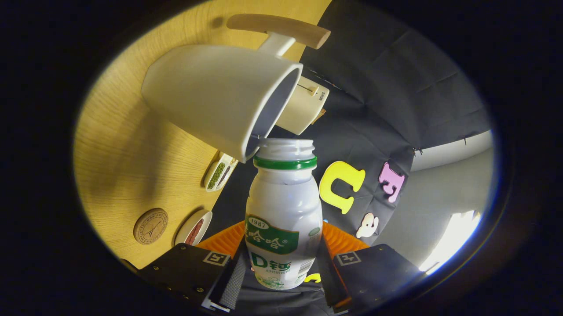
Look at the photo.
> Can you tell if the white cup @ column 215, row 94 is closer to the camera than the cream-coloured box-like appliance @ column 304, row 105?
Yes.
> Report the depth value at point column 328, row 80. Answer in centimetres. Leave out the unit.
95.1
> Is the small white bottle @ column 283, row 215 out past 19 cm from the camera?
No.
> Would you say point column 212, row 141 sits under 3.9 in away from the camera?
Yes.
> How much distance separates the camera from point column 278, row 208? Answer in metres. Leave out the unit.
0.081
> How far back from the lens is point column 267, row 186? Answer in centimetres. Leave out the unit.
8.4
